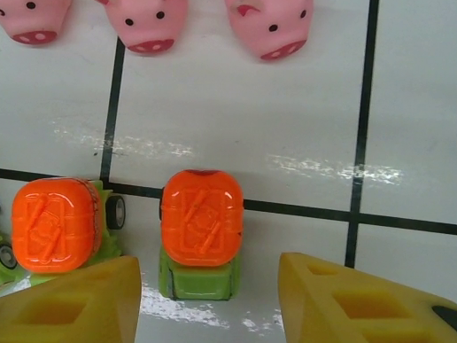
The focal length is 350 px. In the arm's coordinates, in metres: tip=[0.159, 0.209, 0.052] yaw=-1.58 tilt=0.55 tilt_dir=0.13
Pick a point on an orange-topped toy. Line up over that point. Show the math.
Orange-topped toy: at (202, 209)
Spot straight below the gripper: (211, 263)
Error right in the image: about -0.002 m
Error up in the image: about 0.016 m
Image right, in the arm's axes = (cos(yaw), sin(yaw)) = (cos(-1.58), sin(-1.58)) = (-0.009, -1.000)
Image up, in the arm's axes = (-sin(yaw), cos(yaw)) = (1.000, -0.009)
Move = error right * image right + error up * image up = -0.002 * (-0.009, -1.000) + 0.016 * (1.000, -0.009) = (0.016, 0.002) m
Goal = tip + move = (0.159, 0.209) + (0.016, 0.002) = (0.175, 0.211) m
Length of the move = sqrt(0.016^2 + 0.002^2) = 0.016 m
Lined up before the move (within 0.02 m)? 0.016 < 0.02, so yes
